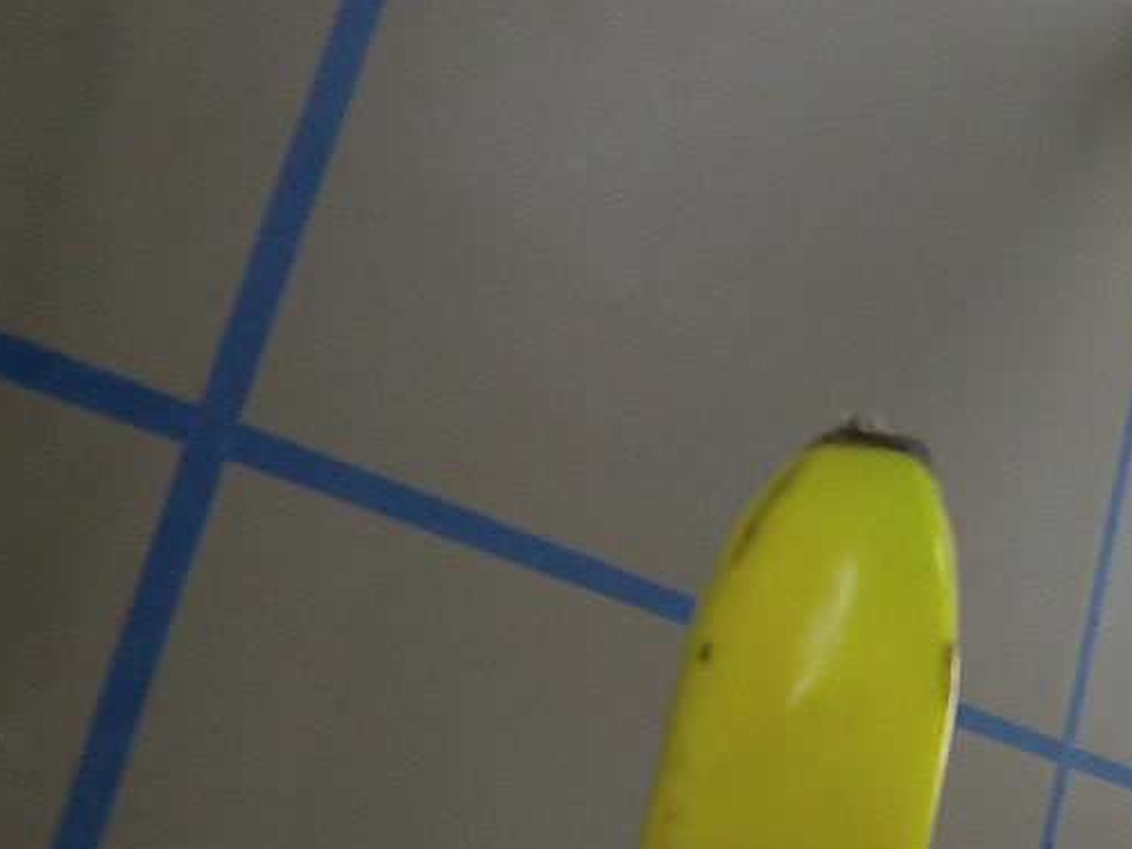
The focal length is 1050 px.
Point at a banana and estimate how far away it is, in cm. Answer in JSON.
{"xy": [804, 759], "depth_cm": 12.7}
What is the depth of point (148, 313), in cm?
24.3
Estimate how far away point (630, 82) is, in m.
0.321
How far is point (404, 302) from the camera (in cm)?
28.1
